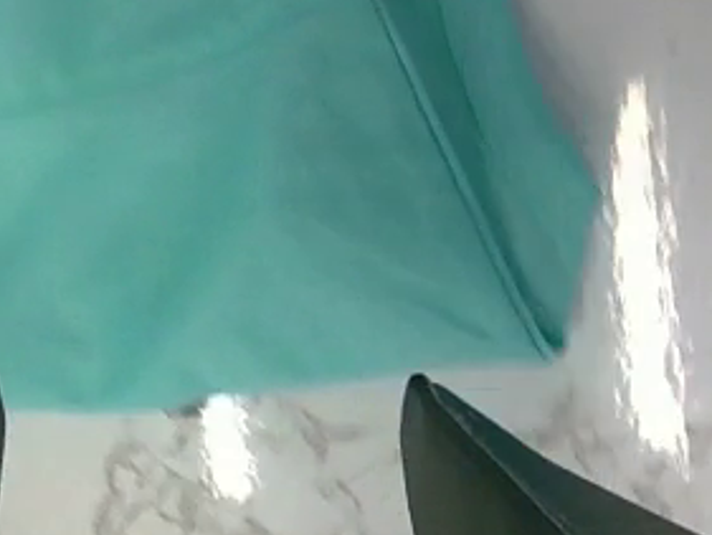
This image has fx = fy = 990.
Q1. How far away does the surface at (x=459, y=328) sit from the point where this was shot? Report lengths in centimetres.
A1. 23.7 centimeters

Q2. Can you tell how far the surface at (x=115, y=437) is from the camera? Report lengths in centimetres.
A2. 26.2 centimeters

Q3. Depth to the surface at (x=654, y=366), please. Report lengths in centimetres.
A3. 23.5 centimeters

